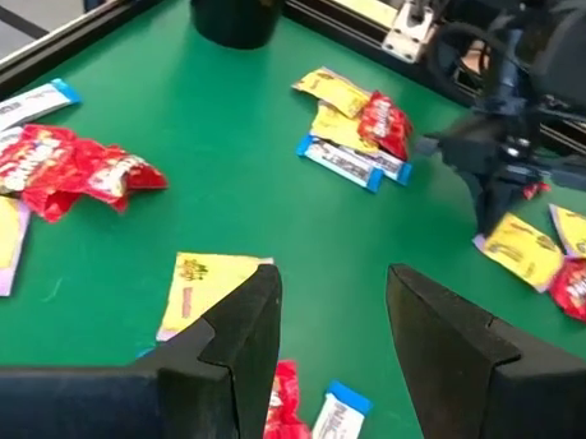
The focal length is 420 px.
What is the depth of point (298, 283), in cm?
35.3
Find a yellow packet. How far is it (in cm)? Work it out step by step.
Location: (518, 246)
Edge pixels: (494, 230), (555, 272)
Size in the image = sqrt((555 - 494)^2 + (272 - 230)^2) = 74 px
Actual size ≈ 7.4 cm
Distance = focal length * actual size / size in the image = 420 * 7.4 / 74 = 42.0 cm
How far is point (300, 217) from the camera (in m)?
0.395
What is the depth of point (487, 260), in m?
0.426
